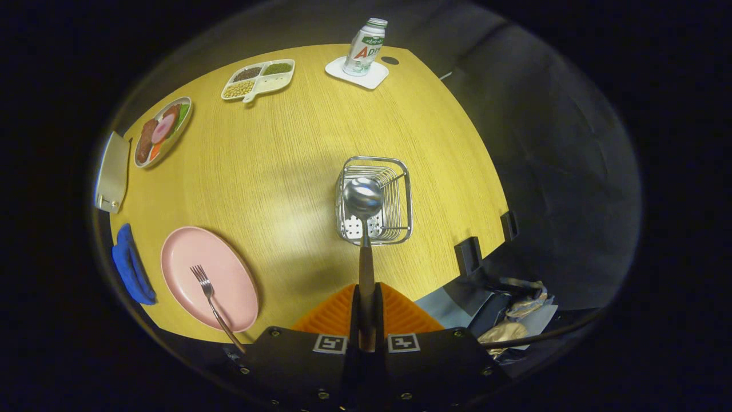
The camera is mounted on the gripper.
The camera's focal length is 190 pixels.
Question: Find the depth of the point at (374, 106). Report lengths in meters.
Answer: The camera is 0.326 m from the point at (374, 106).

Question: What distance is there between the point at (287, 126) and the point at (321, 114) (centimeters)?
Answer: It's about 6.8 cm.

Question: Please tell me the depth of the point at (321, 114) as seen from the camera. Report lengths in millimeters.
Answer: The point at (321, 114) sits about 291 mm away.

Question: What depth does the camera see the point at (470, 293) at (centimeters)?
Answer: Roughly 115.5 cm.

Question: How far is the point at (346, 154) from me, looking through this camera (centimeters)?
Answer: It's about 29.4 cm away.

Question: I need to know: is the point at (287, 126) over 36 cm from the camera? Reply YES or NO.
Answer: NO

